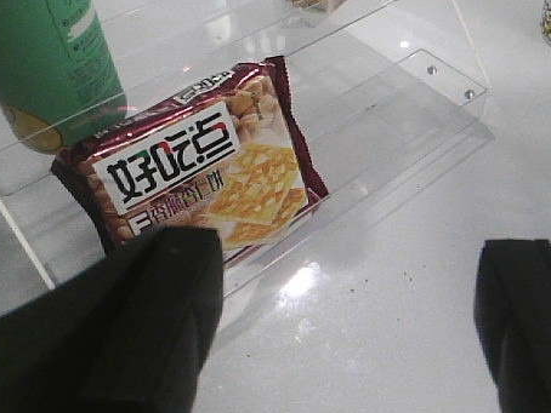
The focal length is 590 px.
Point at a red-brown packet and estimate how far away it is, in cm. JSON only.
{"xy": [216, 158], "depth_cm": 35.5}
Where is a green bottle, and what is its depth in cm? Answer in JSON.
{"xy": [38, 47], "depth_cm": 30.0}
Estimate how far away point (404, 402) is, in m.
0.351
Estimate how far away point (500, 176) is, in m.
0.473
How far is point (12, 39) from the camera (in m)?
0.292
